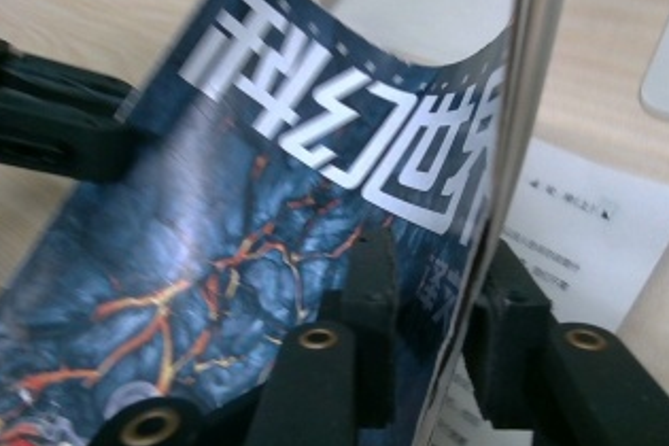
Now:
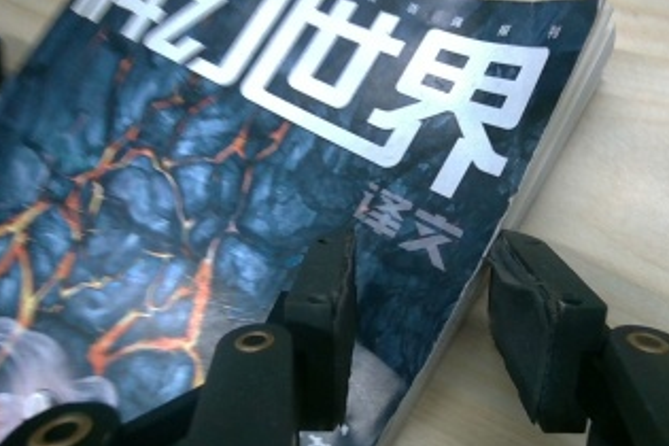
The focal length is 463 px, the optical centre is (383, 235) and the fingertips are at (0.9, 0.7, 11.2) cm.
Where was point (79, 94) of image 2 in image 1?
[214, 182]
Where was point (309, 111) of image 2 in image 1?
[407, 201]
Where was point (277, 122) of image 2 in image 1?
[384, 216]
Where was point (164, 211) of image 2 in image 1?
[286, 301]
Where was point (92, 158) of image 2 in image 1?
[231, 246]
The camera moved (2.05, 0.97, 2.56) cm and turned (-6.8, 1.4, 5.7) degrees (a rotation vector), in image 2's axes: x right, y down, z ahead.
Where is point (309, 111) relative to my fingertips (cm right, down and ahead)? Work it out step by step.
Same point in image 1: (407, 201)
Lens distortion: small
Corrected for the turn = (407, 201) rotated by (6.8, -1.4, -5.7) degrees = (390, 143)
Parallax in x = 390 - 309 = 81 px
Pixels from centre = 390 - 383 = 7 px
Depth = (focal length * move right - pixels from centre * move ahead) / parallax = (463 * 2.05 - 7 * 2.56) / 81 = (949.15 - 17.92) / 81 = 931.23 / 81 = 11.5 cm
Right of the camera = (x - centre x) * depth / focal length = (309 - 383) * 11.5 / 463 = -1.8 cm
Down from the camera = (y - centre y) * depth / focal length = (111 - 235) * 11.5 / 463 = -3.1 cm
Offset = (right, down, depth) - fingertips = (-1.8, -3.1, 11.5) - (0.9, 0.7, 11.2) = (-2.7, -3.8, 0.3) cm
Would closing now pinch that exact spot? no
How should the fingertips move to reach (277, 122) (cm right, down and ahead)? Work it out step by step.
Same point in image 1: (384, 216)
Lens distortion: small
Corrected for the turn = (384, 216) rotated by (6.8, -1.4, -5.7) degrees = (368, 161)
Parallax in x = 368 - 277 = 91 px
Pixels from centre = 368 - 383 = -15 px
Depth = (focal length * move right - pixels from centre * move ahead) / parallax = (463 * 2.05 - (-15) * 2.56) / 91 = (949.15 - (-38.4)) / 91 = 987.55 / 91 = 10.9 cm
Right of the camera = (x - centre x) * depth / focal length = (277 - 383) * 10.9 / 463 = -2.5 cm
Down from the camera = (y - centre y) * depth / focal length = (122 - 235) * 10.9 / 463 = -2.7 cm
Offset = (right, down, depth) - fingertips = (-2.5, -2.7, 10.9) - (0.9, 0.7, 11.2) = (-3.4, -3.4, -0.3) cm
Would closing now pinch that exact spot? no
